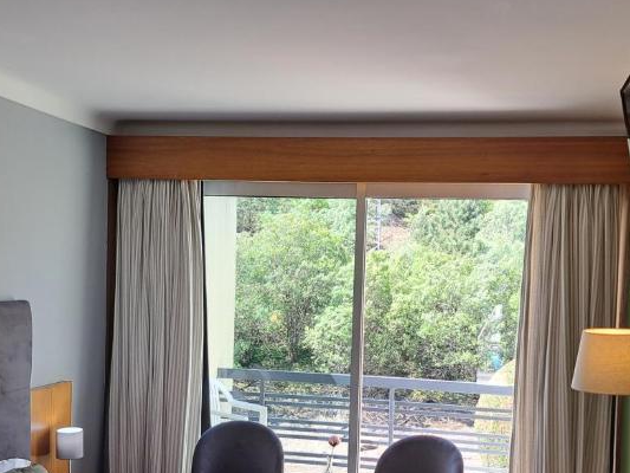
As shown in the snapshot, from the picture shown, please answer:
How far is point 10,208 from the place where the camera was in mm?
4144

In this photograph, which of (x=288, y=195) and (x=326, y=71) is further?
(x=288, y=195)

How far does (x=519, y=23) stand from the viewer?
2.88m

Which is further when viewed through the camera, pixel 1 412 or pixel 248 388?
pixel 248 388

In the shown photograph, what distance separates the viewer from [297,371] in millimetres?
5199

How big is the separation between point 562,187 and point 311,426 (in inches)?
84.3

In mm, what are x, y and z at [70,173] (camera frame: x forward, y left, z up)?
(4742, 1405, 356)

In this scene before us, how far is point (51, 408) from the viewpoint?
175 inches

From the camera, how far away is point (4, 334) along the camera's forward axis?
3861 mm

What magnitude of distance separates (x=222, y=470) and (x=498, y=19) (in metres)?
3.13

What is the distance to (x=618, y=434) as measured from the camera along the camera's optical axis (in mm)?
4446

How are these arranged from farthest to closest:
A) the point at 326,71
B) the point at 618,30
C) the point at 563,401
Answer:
the point at 563,401
the point at 326,71
the point at 618,30

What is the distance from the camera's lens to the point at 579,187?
4.62m

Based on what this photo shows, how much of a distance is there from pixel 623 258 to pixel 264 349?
2268 mm

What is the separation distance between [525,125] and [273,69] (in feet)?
5.56

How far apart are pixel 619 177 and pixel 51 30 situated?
9.85ft

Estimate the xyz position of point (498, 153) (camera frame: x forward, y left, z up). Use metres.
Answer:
(4.64, -1.04, 0.47)

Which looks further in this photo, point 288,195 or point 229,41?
point 288,195

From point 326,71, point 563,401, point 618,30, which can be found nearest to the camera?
point 618,30

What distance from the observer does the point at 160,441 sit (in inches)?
199

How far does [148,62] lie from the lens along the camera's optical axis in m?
3.65

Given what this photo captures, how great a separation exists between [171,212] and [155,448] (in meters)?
1.50

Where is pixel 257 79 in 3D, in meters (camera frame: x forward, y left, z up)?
(3.89, 0.27, 0.73)
